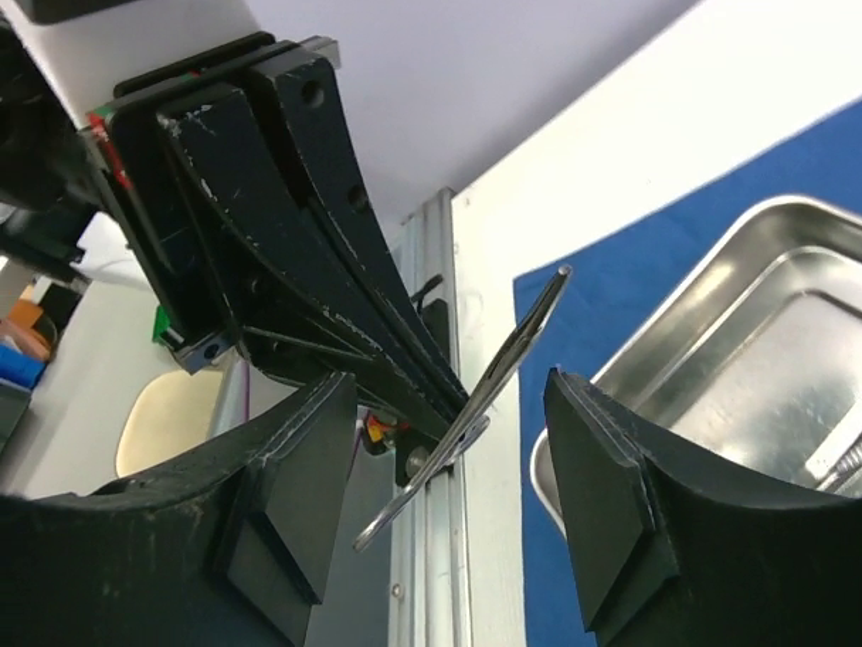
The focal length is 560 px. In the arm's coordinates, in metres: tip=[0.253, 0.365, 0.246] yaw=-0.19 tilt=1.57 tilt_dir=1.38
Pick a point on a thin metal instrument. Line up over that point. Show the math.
Thin metal instrument: pixel (464, 430)
Going straight down, the gripper lands at: (774, 560)
Gap right in the image ~ -0.017 m
Gap up in the image ~ 0.001 m
Image right, in the arm's axes = (cos(yaw), sin(yaw)) = (cos(-0.19), sin(-0.19)) = (0.982, -0.189)
Image up, in the arm's axes = (-sin(yaw), cos(yaw)) = (0.189, 0.982)
Move = gap right * image right + gap up * image up = -0.017 * (0.982, -0.189) + 0.001 * (0.189, 0.982) = (-0.017, 0.004) m
Target = tip + move = (0.253, 0.365) + (-0.017, 0.004) = (0.236, 0.369) m
Distance to move = sqrt((-0.017)**2 + 0.004**2) = 0.017 m
Lined up before the move (within 0.02 m)? 0.017 < 0.02, so yes
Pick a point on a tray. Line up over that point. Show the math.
Tray: pixel (786, 324)
Going straight down, the gripper lands at: (774, 560)
Gap right in the image ~ 0.052 m
Gap up in the image ~ 0.124 m
Image right, in the arm's axes = (cos(yaw), sin(yaw)) = (cos(-0.19), sin(-0.19)) = (0.982, -0.189)
Image up, in the arm's axes = (-sin(yaw), cos(yaw)) = (0.189, 0.982)
Move = gap right * image right + gap up * image up = 0.052 * (0.982, -0.189) + 0.124 * (0.189, 0.982) = (0.074, 0.112) m
Target = tip + move = (0.253, 0.365) + (0.074, 0.112) = (0.327, 0.477) m
Distance to move = sqrt(0.074**2 + 0.112**2) = 0.134 m
Lined up before the move (within 0.02 m)? 0.134 >= 0.02, so no
